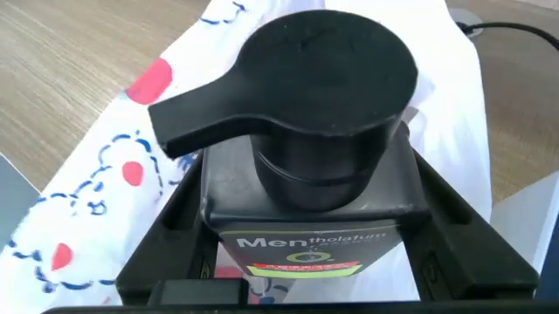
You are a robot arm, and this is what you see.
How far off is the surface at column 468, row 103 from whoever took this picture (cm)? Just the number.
19.0

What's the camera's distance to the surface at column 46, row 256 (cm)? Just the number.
10.1

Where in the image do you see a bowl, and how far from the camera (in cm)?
bowl not visible

